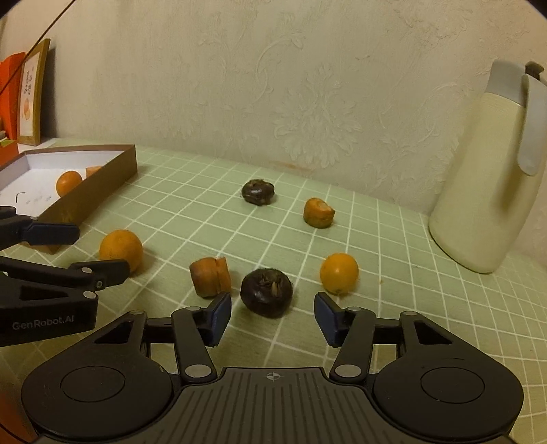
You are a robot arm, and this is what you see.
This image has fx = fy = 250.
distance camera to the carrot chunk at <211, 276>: 17.8 cm
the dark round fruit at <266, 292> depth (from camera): 17.9 cm
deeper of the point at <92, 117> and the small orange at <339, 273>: the point at <92, 117>
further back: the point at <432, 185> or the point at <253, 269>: the point at <432, 185>
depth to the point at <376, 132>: 34.7 cm
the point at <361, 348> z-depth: 6.8 cm
